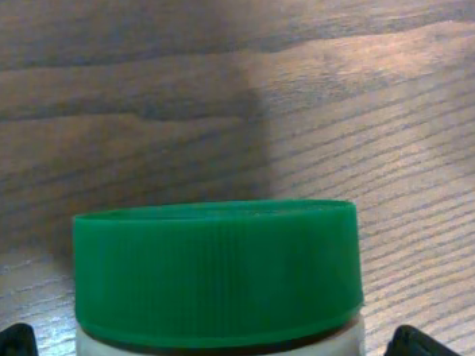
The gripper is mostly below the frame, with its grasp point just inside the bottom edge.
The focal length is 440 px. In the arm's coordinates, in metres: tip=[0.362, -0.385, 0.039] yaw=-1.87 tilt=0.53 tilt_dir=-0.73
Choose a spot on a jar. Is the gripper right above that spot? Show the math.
Jar: at (221, 300)
Spot straight below the gripper: (203, 349)
Error right in the picture ≈ -0.003 m
Error up in the picture ≈ 0.016 m
Picture right, in the arm's axes = (cos(yaw), sin(yaw)) = (cos(-1.87), sin(-1.87)) = (-0.295, -0.956)
Picture up, in the arm's axes = (-sin(yaw), cos(yaw)) = (0.956, -0.295)
Move = error right × picture right + error up × picture up = -0.003 × (-0.295, -0.956) + 0.016 × (0.956, -0.295) = (0.016, -0.002) m
Target = tip + move = (0.362, -0.385) + (0.016, -0.002) = (0.378, -0.387) m
Distance to move = √(0.016² + (-0.002)²) = 0.016 m
Lined up (within 0.02 m)? 0.016 < 0.02, so yes
